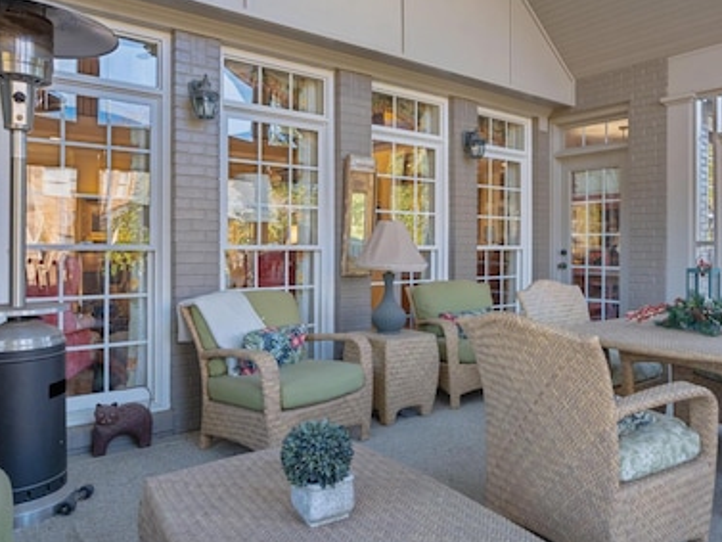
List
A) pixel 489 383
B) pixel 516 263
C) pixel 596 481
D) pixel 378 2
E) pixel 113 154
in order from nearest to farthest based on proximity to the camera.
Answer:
pixel 596 481, pixel 489 383, pixel 113 154, pixel 378 2, pixel 516 263

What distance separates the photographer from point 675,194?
5182 millimetres

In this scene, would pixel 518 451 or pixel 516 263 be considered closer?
pixel 518 451

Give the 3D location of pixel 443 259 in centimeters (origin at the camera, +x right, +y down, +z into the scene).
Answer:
(81, -12, 556)

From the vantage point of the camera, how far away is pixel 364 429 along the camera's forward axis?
3.66 metres

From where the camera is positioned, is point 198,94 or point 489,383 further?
point 198,94

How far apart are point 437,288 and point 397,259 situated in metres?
0.82

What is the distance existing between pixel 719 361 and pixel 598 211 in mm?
4029

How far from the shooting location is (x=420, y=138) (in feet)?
17.6

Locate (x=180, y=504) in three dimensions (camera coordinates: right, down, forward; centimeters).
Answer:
(-53, 70, 180)

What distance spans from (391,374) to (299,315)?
0.85m

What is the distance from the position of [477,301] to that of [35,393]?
340cm

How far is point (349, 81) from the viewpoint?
4.73 m

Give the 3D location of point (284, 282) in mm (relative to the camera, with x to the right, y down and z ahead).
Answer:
(-591, 85, 4632)

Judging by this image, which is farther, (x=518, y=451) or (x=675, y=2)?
(x=675, y=2)

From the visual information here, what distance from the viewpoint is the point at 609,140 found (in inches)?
230

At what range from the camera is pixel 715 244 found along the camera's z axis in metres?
5.08

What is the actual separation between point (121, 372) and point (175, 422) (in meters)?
0.48

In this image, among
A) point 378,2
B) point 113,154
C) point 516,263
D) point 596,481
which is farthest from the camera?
point 516,263

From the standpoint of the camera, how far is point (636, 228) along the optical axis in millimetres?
5518

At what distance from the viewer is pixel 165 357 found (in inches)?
156

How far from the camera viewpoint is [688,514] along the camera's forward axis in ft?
6.66

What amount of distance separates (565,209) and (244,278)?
373 cm
